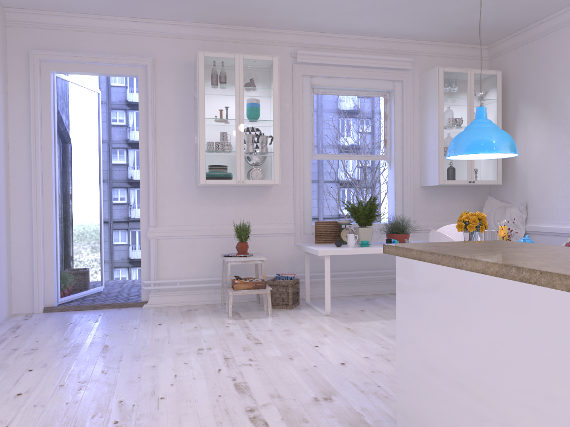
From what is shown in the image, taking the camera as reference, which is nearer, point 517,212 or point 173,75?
point 173,75

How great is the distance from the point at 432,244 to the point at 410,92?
12.9 feet

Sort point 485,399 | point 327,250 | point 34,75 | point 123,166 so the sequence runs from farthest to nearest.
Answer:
point 123,166 > point 34,75 > point 327,250 > point 485,399

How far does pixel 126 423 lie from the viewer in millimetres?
2345

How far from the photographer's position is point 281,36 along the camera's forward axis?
5.38 meters

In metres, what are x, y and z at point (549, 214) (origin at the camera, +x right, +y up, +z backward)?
(2.76, -0.01, -5.14)

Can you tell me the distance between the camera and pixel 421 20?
510 cm

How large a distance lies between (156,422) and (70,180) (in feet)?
12.1

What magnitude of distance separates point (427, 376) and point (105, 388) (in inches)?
71.9

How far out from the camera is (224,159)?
487cm

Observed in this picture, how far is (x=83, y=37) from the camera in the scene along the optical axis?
4908mm

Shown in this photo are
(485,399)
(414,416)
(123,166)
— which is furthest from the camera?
(123,166)

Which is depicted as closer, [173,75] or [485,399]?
[485,399]

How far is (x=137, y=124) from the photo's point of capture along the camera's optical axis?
325 inches

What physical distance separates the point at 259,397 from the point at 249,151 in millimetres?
2798

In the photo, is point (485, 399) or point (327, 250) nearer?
point (485, 399)

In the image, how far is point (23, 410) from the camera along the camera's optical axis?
251 centimetres

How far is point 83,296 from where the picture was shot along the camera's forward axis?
220 inches

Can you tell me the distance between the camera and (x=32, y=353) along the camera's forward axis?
11.4 ft

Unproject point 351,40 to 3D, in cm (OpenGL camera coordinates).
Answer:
(75, 195, -558)

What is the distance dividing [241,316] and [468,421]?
120 inches

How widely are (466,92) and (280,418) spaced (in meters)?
4.43

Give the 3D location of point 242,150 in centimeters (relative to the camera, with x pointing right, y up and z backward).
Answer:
(-42, 63, -492)
